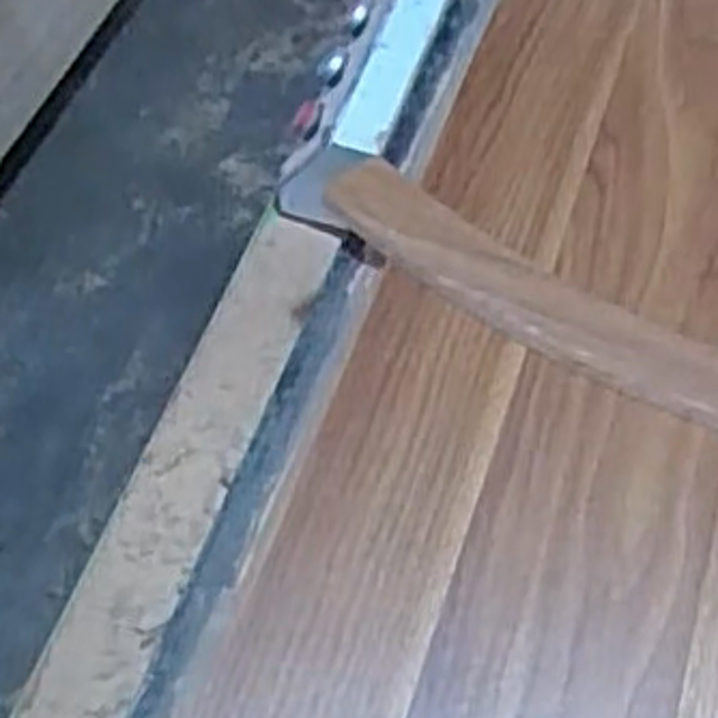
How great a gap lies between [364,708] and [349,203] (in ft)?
0.953

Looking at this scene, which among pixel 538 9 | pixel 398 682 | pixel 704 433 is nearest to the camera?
pixel 398 682

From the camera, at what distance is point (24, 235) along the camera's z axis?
74.42 inches

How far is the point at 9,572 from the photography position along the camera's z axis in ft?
5.244

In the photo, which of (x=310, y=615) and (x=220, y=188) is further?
(x=220, y=188)

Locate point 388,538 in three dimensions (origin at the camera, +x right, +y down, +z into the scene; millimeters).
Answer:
(15, 90, 644)

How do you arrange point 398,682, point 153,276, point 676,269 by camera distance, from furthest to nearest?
point 153,276, point 676,269, point 398,682

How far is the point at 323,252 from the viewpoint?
904mm

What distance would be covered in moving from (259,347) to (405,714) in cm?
33.1

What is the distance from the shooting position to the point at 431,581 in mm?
632

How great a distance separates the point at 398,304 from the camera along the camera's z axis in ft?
2.366

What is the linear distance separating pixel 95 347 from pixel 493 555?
4.060 ft

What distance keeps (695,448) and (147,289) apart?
127.9 centimetres

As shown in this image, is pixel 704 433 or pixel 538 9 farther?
pixel 538 9

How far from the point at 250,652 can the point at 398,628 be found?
0.072m

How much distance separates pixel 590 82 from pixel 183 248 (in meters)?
1.141

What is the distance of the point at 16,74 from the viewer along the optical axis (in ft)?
5.593

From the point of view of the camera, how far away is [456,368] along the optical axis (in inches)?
27.60

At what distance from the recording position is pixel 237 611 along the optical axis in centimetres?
63.4

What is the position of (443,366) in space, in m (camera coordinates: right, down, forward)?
(0.047, 0.004, 0.701)

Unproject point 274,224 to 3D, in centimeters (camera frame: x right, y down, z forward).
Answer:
(-6.0, -9.6, 91.7)

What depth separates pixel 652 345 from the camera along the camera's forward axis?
701 millimetres

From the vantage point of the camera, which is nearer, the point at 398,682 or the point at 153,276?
the point at 398,682
